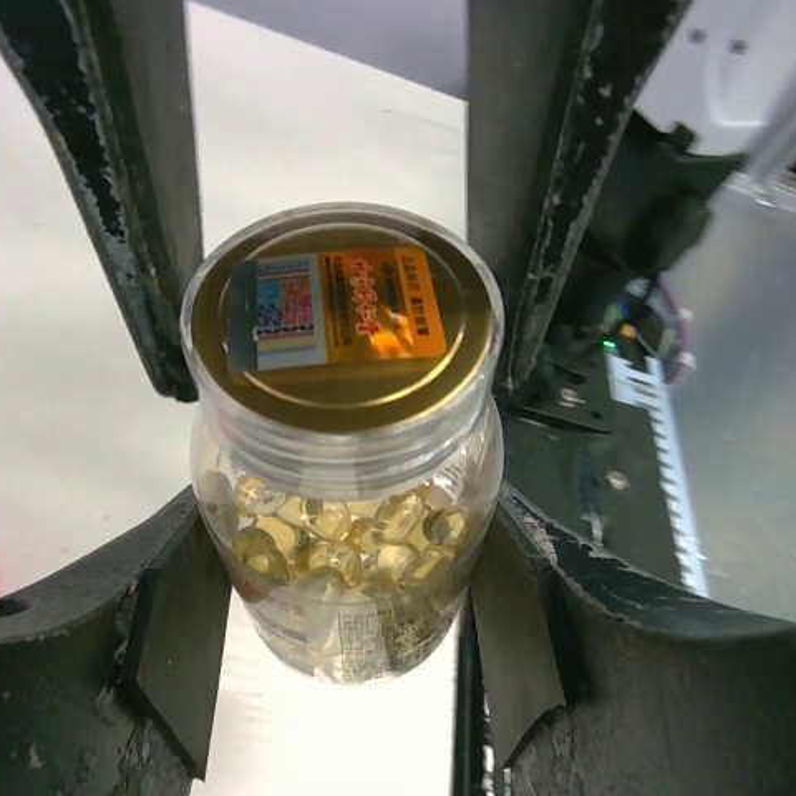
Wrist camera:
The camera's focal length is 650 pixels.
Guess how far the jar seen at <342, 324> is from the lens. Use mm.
74
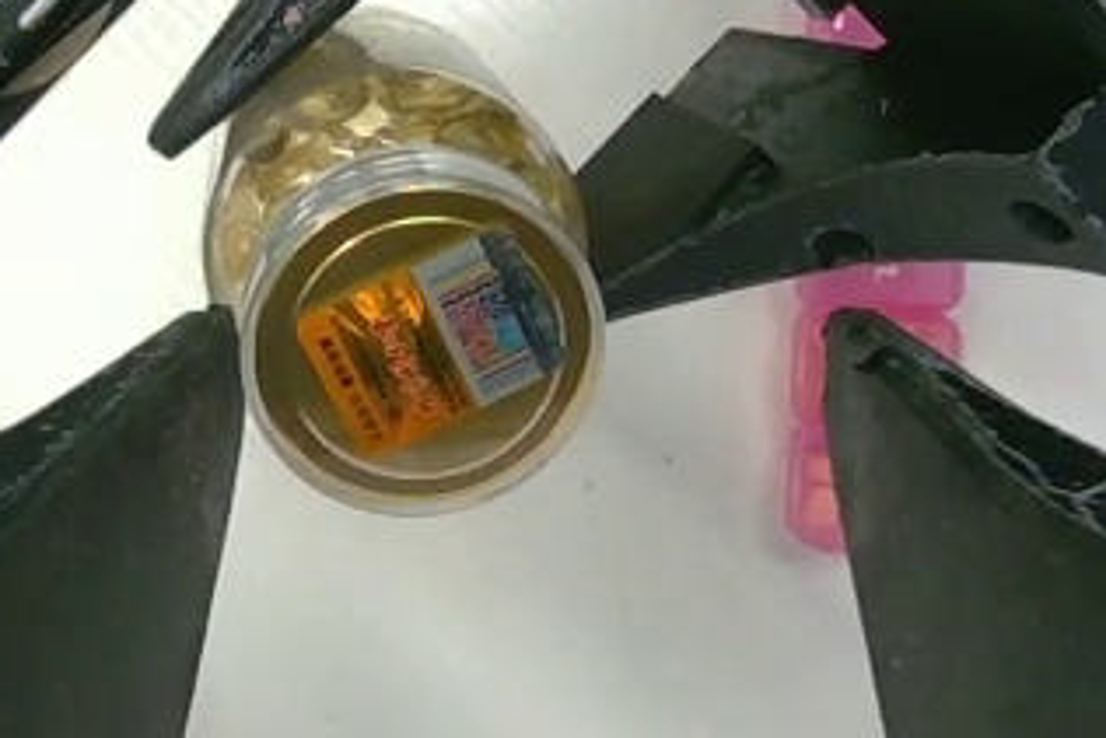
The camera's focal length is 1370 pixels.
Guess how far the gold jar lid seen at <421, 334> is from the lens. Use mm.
146
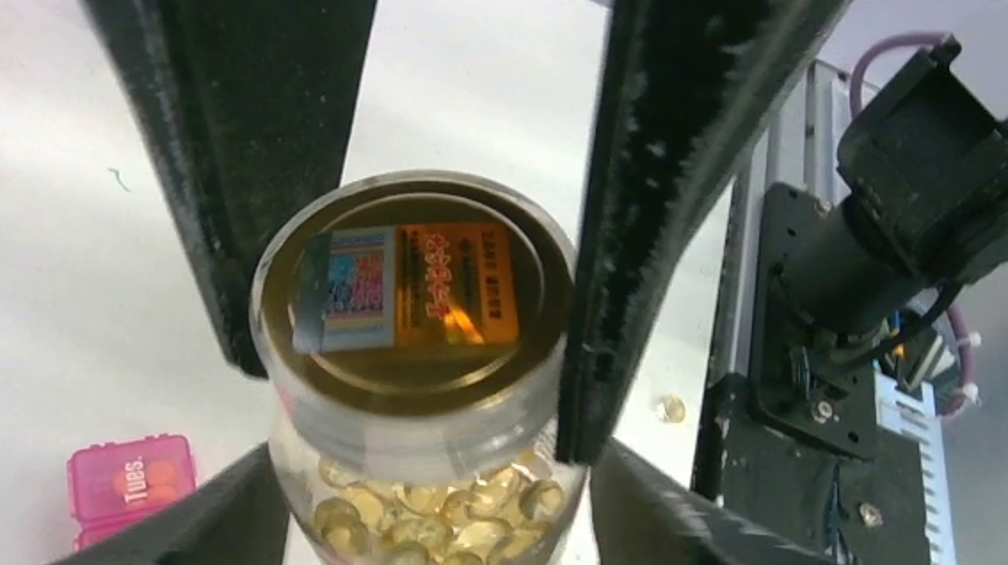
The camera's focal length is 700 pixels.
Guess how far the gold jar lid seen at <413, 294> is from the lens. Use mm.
78
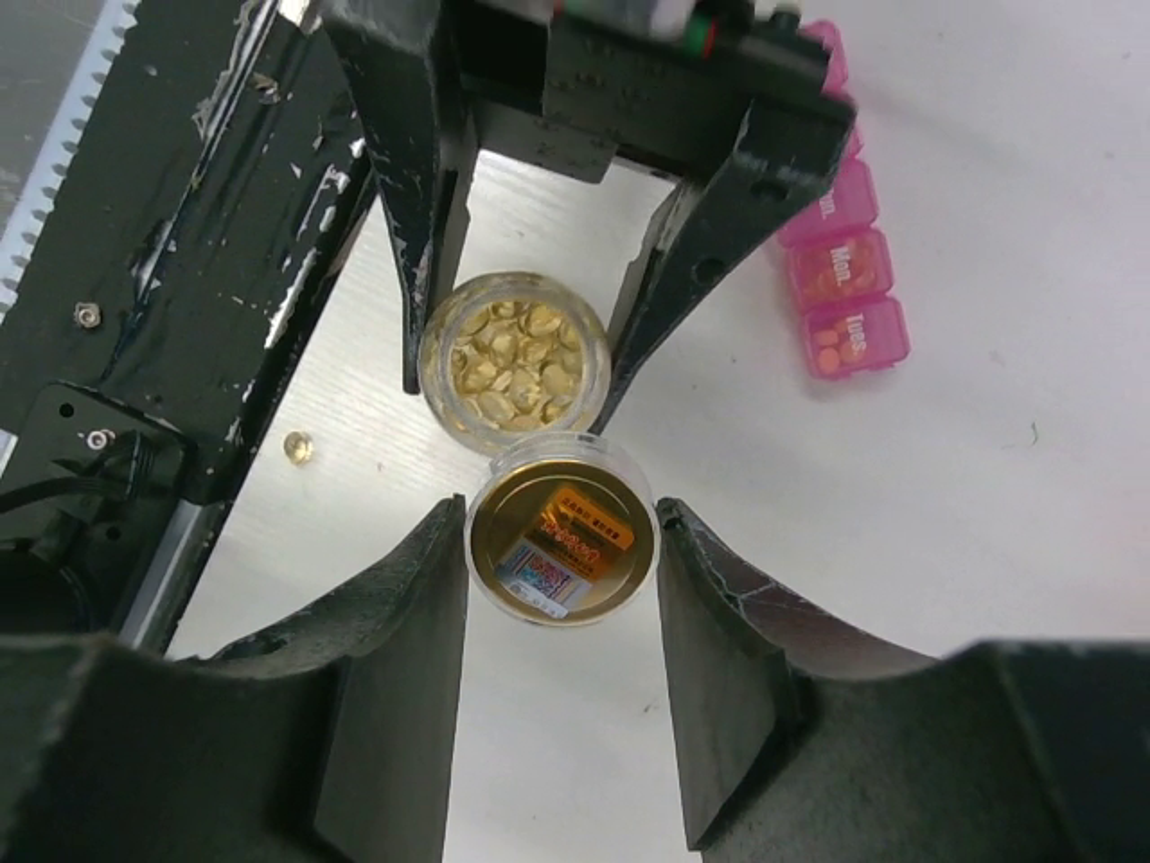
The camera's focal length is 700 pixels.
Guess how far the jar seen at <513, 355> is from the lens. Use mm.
194
